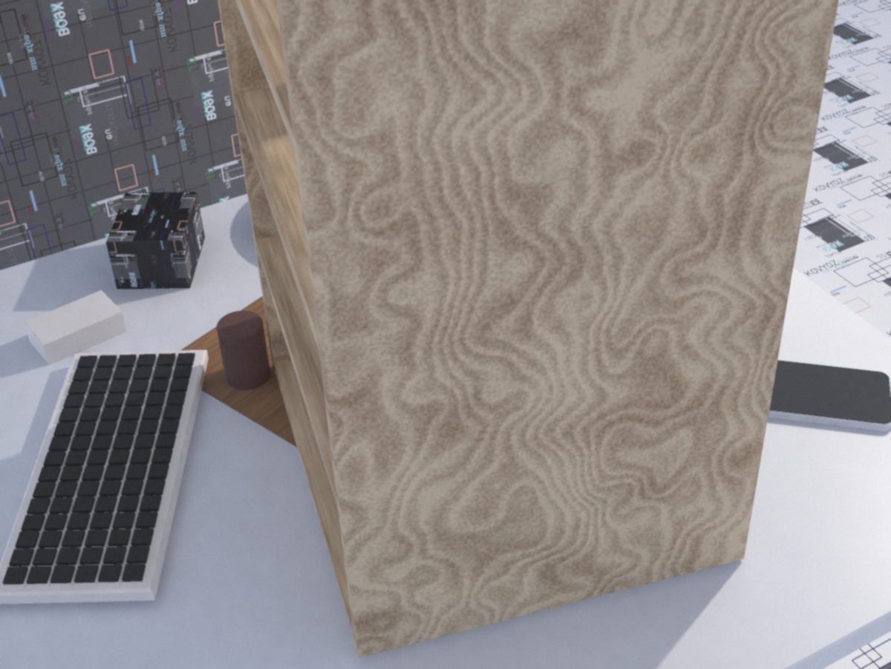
Input: If you measured straight from the keyboard near <105, 480> to the spot at <459, 305> with a ruler, what would you get? Answer in centimeters.
Output: 46.0
Input: Estimate the real-world distance between the phone near <831, 395> and the box near <156, 240>. Answer in centimeters.
Output: 68.3
Input: hey which is further back, the box near <156, 240> or the keyboard near <105, 480>
Output: box
Input: How far is the block near <75, 326> to the spot at <741, 95>? Answer in centimeters.
Output: 75.1
Input: What is the direct line distance between the spot at <698, 444> and the spot at <266, 369>? Answer in centimeters.
Output: 45.5
